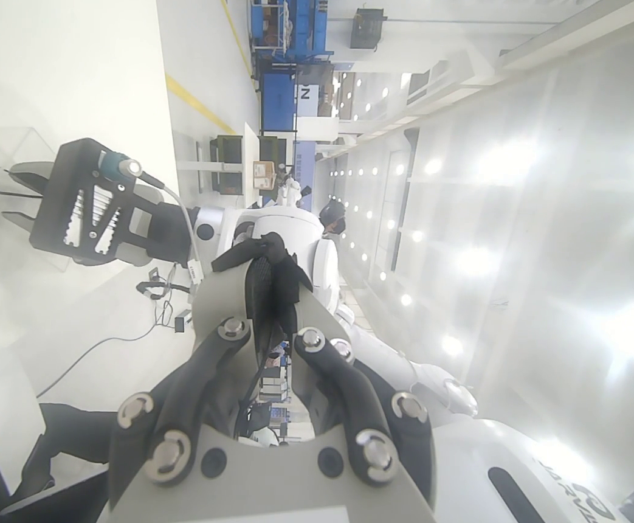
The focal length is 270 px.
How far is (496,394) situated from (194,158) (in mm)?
5396

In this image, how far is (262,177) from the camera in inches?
89.84

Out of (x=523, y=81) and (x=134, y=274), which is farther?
(x=523, y=81)

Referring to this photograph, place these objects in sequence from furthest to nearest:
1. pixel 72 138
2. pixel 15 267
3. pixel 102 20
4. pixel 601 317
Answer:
1. pixel 601 317
2. pixel 102 20
3. pixel 72 138
4. pixel 15 267

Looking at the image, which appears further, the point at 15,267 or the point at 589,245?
the point at 589,245

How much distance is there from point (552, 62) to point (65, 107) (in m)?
6.064

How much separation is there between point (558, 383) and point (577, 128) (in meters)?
3.390

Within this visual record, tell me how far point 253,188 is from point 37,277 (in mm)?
2117

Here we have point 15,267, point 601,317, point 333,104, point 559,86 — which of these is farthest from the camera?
point 333,104

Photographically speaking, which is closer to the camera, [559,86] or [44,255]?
[44,255]

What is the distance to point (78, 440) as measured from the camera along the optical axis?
0.717 m

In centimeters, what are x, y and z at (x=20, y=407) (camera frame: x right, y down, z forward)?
(-64.6, 31.8, 49.0)

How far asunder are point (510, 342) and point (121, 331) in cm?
515.8

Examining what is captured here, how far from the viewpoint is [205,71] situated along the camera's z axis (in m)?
2.578

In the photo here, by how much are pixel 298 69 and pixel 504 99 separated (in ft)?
11.464

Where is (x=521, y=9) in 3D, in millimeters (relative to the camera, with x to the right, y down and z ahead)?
(2824, -3569, 4448)

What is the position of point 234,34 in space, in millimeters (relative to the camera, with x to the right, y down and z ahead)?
(-1142, -3015, 3581)

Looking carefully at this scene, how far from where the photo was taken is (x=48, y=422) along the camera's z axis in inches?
27.79

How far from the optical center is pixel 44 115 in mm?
249

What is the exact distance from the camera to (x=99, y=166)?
5.31 inches

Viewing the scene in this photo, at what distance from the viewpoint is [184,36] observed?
2.070 meters

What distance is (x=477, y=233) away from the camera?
5031 mm

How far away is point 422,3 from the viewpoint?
15.066 ft
